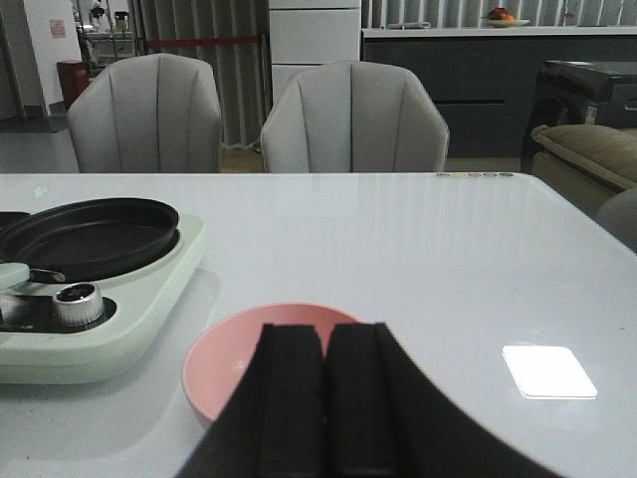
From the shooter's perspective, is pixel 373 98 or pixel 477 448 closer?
pixel 477 448

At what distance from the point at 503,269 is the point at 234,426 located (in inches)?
21.14

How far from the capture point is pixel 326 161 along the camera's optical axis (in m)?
1.35

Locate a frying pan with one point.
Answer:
[91, 236]

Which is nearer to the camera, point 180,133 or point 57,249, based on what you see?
point 57,249

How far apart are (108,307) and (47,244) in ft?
0.56

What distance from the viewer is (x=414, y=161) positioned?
127.9 cm

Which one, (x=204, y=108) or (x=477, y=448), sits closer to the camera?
(x=477, y=448)

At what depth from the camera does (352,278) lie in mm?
549

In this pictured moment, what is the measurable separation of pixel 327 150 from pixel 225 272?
839mm

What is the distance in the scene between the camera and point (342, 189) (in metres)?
0.83

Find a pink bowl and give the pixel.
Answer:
(224, 363)

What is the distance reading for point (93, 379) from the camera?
1.189 ft

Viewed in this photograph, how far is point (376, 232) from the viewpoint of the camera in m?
0.66

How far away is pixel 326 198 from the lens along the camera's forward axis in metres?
0.79

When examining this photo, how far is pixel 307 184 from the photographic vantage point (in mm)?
856

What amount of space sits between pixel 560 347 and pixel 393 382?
0.41 metres

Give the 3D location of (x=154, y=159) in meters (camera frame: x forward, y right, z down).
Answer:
(1.669, -0.544, -0.229)

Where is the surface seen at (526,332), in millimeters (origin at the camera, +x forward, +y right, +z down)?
(451, 193, 96)
